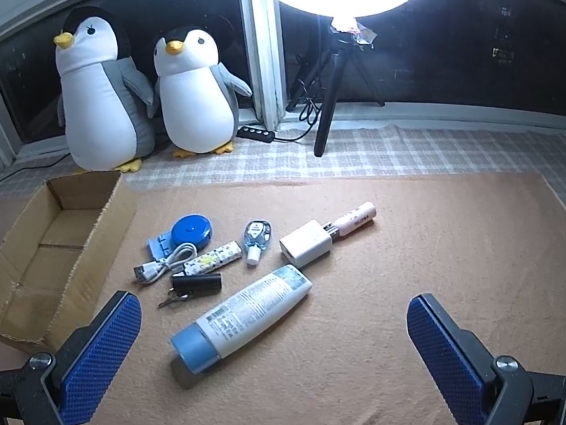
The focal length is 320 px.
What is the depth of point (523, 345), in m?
0.223
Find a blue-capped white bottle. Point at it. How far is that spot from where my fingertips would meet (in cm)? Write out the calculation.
Where the fingertips would meet: at (275, 289), depth ≈ 12.9 cm
Blue-capped white bottle: at (255, 308), depth ≈ 27.7 cm
Ahead = object depth − fingertip depth = 27.7 − 12.9 = 14.8 cm
Right of the fingertips ≈ -1.7 cm
Down from the fingertips ≈ 6.0 cm
Total distance = √(ahead² + right² + down²) = √(14.8² + (-1.7)² + 6.0²) = 16.1 cm
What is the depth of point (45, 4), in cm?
38.5
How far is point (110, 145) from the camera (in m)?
0.477
